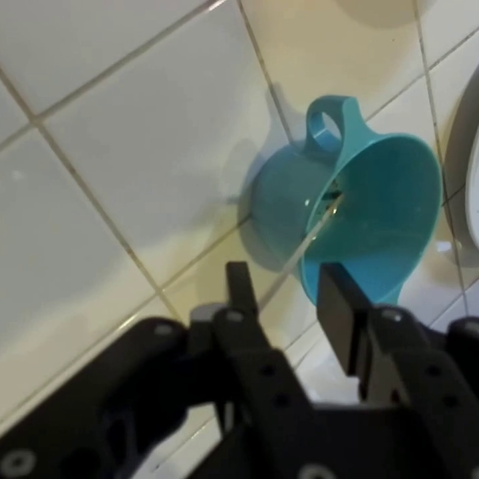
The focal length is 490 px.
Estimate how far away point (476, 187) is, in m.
0.356
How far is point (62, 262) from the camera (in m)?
0.233
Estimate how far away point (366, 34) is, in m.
0.277
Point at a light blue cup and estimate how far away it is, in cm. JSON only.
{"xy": [376, 167], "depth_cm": 26.9}
